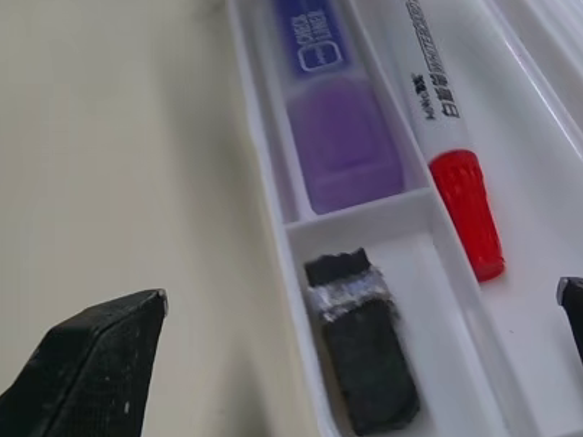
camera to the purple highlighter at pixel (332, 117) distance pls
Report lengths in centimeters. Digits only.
16.3
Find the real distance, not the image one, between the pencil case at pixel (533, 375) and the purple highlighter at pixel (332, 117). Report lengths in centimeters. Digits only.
8.6
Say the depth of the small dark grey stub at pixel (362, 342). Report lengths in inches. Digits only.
5.1
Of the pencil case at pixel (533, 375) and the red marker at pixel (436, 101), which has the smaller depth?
pencil case
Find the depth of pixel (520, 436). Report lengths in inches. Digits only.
4.5
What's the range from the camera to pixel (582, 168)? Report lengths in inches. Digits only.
5.9
